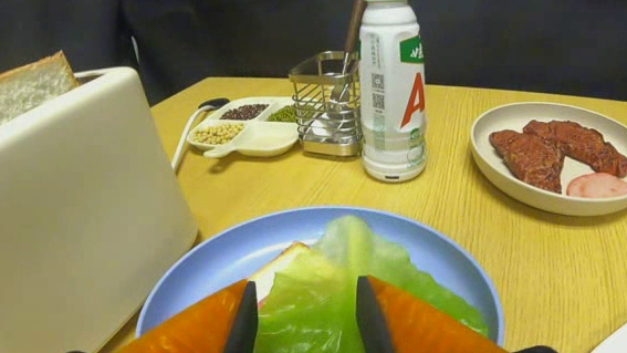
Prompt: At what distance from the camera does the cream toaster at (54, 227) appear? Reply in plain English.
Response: Around 0.158 m.

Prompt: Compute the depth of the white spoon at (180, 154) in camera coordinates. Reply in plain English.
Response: The camera is 0.442 m from the white spoon at (180, 154).

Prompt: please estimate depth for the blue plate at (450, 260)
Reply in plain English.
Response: 0.221 m from the camera.

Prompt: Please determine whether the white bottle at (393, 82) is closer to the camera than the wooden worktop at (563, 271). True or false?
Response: False

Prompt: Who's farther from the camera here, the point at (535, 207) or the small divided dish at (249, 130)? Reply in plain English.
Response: The small divided dish at (249, 130) sits farther back.

